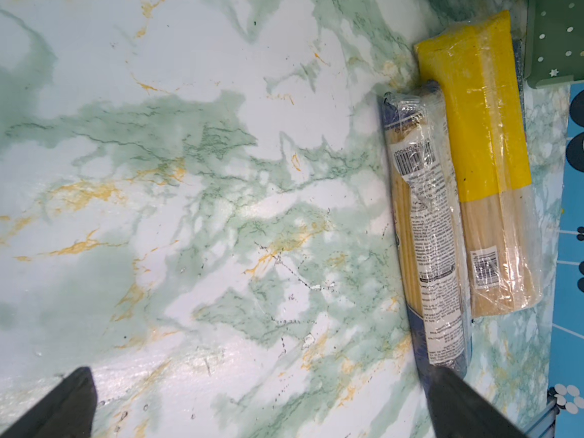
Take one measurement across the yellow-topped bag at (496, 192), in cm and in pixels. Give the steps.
True size ≈ 25.5 cm
Opposite edges: (460, 24), (521, 308)
Apparent size = √((521 - 460)² + (308 - 24)²) = 290 px
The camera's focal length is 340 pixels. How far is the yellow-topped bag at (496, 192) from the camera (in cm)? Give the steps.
Distance = focal length × true size / apparent size = 340 × 25.5 / 290 = 29.9 cm
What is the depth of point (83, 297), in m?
0.156
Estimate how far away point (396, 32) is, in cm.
29.3
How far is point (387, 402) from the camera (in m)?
0.309
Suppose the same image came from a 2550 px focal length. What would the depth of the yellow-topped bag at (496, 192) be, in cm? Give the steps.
Distance = focal length × true size / apparent size = 2550 × 25.5 / 290 = 224.2 cm
